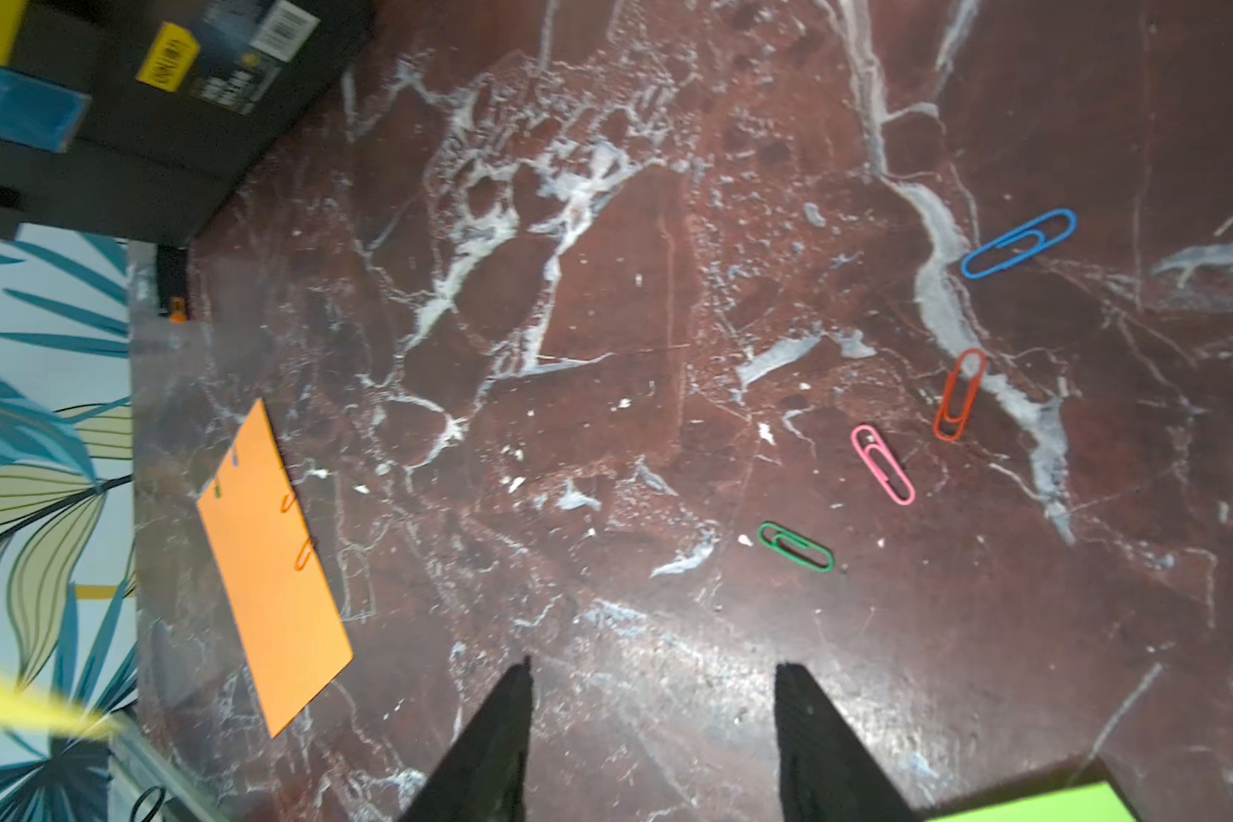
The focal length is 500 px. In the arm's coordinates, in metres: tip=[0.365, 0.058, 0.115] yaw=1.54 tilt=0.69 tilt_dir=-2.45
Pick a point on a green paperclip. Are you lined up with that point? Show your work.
Green paperclip: at (793, 538)
Going straight down, the gripper lands at: (789, 562)
Error right in the image ~ 0.002 m
Error up in the image ~ 0.009 m
Image right, in the arm's axes = (cos(yaw), sin(yaw)) = (cos(1.54), sin(1.54)) = (0.031, 1.000)
Image up, in the arm's axes = (-sin(yaw), cos(yaw)) = (-1.000, 0.031)
Move = error right * image right + error up * image up = 0.002 * (0.031, 1.000) + 0.009 * (-1.000, 0.031) = (-0.009, 0.002) m
Goal = tip + move = (0.365, 0.058) + (-0.009, 0.002) = (0.356, 0.060) m
Length of the move = sqrt((-0.009)**2 + 0.002**2) = 0.009 m
Lined up (within 0.02 m)? 0.009 < 0.02, so yes
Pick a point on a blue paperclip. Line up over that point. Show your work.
Blue paperclip: at (1025, 230)
Going straight down, the gripper lands at: (789, 562)
Error right in the image ~ 0.073 m
Error up in the image ~ 0.102 m
Image right, in the arm's axes = (cos(yaw), sin(yaw)) = (cos(1.54), sin(1.54)) = (0.031, 1.000)
Image up, in the arm's axes = (-sin(yaw), cos(yaw)) = (-1.000, 0.031)
Move = error right * image right + error up * image up = 0.073 * (0.031, 1.000) + 0.102 * (-1.000, 0.031) = (-0.100, 0.076) m
Goal = tip + move = (0.365, 0.058) + (-0.100, 0.076) = (0.265, 0.134) m
Length of the move = sqrt((-0.100)**2 + 0.076**2) = 0.126 m
Lined up before moving (within 0.02 m)? 0.126 >= 0.02, so no
